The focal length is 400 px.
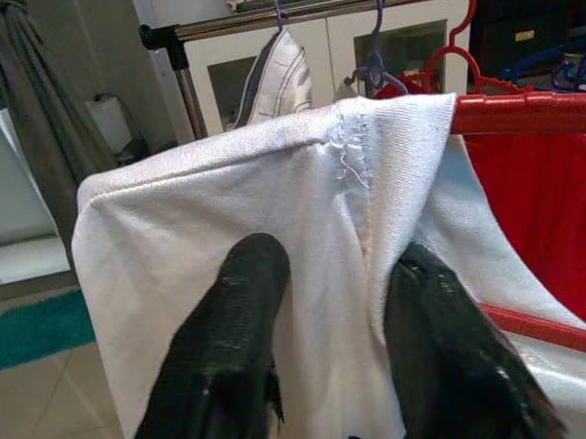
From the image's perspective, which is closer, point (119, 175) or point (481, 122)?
point (481, 122)

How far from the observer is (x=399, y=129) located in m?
0.086

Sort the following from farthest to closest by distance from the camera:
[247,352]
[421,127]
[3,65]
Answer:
[3,65] → [421,127] → [247,352]

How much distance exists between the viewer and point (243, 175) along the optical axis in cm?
10.2

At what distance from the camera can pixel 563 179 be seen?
0.351m

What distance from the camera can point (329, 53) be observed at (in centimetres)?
92.3

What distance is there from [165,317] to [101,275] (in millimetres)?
23

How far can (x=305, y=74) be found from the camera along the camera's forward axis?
449 mm

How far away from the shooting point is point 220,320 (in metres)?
0.066

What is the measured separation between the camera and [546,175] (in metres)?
0.367

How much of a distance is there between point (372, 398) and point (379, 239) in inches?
1.91

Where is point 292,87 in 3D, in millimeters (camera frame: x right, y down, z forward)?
(-1, -145, 435)

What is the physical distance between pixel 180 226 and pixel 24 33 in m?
1.267

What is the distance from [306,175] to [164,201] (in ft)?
0.138

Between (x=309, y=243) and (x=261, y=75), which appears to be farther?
(x=261, y=75)

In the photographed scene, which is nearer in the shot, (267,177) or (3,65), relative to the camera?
(267,177)

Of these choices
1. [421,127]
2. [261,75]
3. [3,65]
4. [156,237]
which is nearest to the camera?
[421,127]

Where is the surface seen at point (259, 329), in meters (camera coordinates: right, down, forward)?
(-0.006, 0.018, 0.065)

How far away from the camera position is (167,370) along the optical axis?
61mm

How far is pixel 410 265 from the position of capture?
86 millimetres

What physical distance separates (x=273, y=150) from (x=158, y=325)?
0.072 metres

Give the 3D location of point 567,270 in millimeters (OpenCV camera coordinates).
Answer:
(253, 47, 358)
